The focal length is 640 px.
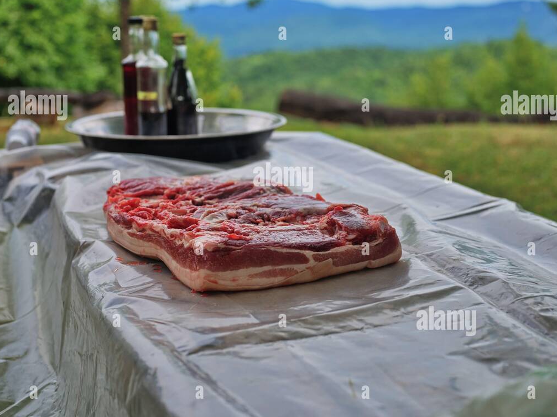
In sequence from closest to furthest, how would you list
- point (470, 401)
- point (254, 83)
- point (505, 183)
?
point (470, 401)
point (505, 183)
point (254, 83)

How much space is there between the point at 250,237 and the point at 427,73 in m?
41.8

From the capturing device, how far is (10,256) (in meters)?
2.49

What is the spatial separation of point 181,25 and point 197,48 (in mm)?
1292

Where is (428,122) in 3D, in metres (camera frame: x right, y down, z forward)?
(3.08, -1.76, 13.21)

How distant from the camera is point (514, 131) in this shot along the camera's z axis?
30.9ft

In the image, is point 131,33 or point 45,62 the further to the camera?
point 45,62

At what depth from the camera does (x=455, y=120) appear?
13.4m

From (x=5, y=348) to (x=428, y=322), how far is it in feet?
4.78

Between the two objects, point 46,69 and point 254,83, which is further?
point 254,83

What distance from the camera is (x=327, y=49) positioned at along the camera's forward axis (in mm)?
43017

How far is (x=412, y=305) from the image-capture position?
58.5 inches

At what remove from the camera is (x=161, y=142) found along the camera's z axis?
2.80 m

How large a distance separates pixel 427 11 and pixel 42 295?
219ft

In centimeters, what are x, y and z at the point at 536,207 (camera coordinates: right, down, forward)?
(244, -1, 609)

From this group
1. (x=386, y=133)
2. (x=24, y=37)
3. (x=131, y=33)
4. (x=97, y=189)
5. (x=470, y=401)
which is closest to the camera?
(x=470, y=401)

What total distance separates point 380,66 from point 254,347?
44.3 meters

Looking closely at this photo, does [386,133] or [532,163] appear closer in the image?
[532,163]

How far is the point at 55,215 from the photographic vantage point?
92.2 inches

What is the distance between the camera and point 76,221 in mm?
2132

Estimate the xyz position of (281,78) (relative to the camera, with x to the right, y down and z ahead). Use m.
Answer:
(0.21, -8.27, 40.78)

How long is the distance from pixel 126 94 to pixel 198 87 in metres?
24.5

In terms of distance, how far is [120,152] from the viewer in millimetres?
2882
